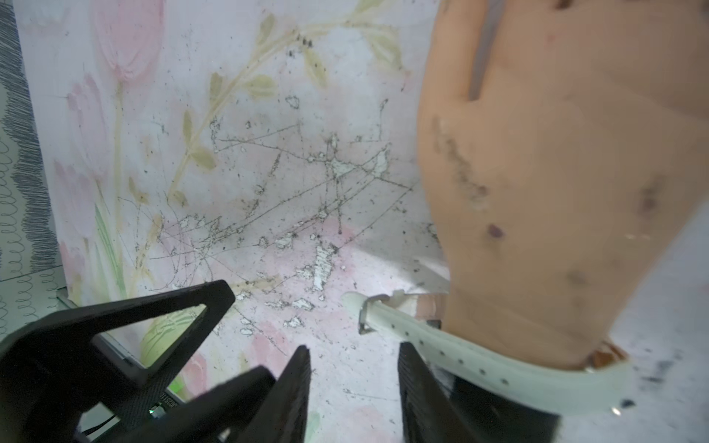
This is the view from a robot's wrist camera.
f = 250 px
### Using depth, how far is the spot at (205,195) from the spot at (521,349)?
(a) 7 centimetres
(b) 10 centimetres
(c) 23 centimetres
(d) 15 centimetres
(c) 23 centimetres

### Looking at this photo, what's the depth of the spot at (211,53)?
(a) 12 centimetres
(b) 18 centimetres
(c) 26 centimetres
(b) 18 centimetres

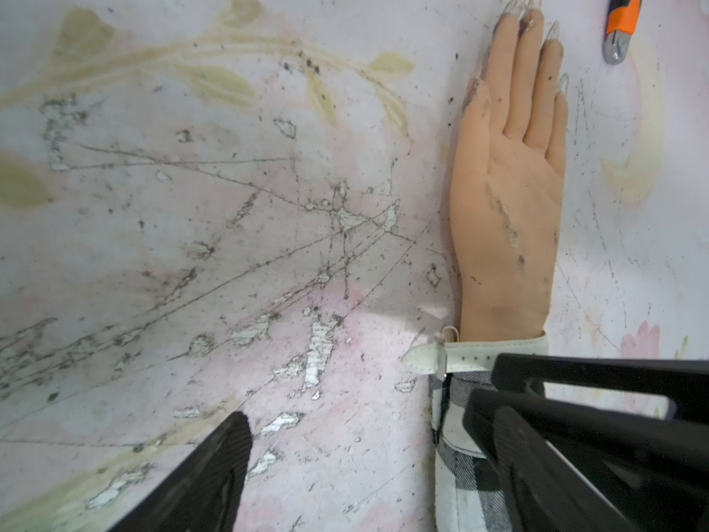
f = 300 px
### Using depth, how far is the spot at (536,179) from the spot at (144,294)?
(a) 33 centimetres
(b) 20 centimetres
(b) 20 centimetres

### Looking at this photo, what's the depth of the spot at (678,131)?
(a) 70 centimetres
(b) 33 centimetres
(b) 33 centimetres

